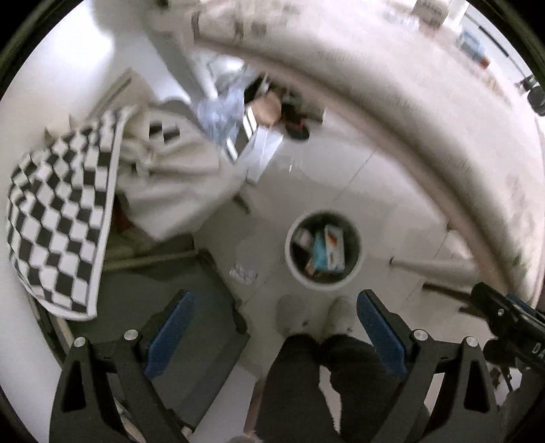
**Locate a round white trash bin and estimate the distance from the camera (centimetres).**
(293,269), 60.9 centimeters

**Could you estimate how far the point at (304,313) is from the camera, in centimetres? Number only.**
81.2

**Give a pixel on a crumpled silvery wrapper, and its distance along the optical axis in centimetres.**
(242,273), 88.0 centimeters

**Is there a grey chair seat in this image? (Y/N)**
Y

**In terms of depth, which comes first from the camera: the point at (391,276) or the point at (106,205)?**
point at (106,205)

